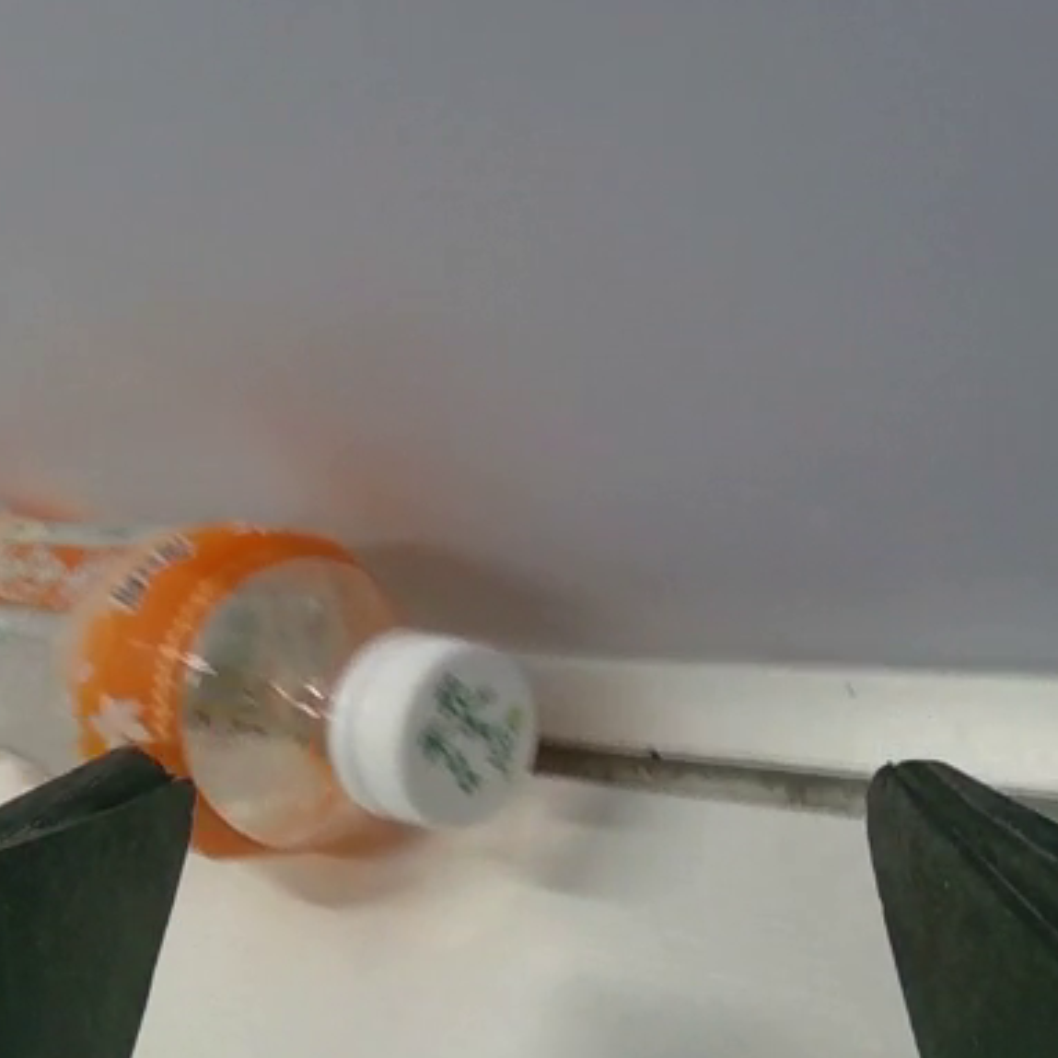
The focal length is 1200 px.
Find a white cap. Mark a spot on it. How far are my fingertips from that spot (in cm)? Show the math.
Where the fingertips would meet: pixel (523, 774), depth: about 14.9 cm
White cap: pixel (435, 703), depth: about 17.4 cm
Ahead = object depth - fingertip depth = 17.4 - 14.9 = 2.5 cm
Right of the fingertips: about -1.3 cm
Down from the fingertips: about -0.7 cm
Straight-line distance = sqrt(ahead^2 + right^2 + down^2) = sqrt(2.5^2 + (-1.3)^2 + (-0.7)^2) = 2.9 cm
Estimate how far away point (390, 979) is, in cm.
21.4
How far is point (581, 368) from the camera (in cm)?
17.9
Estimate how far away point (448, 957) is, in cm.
21.0
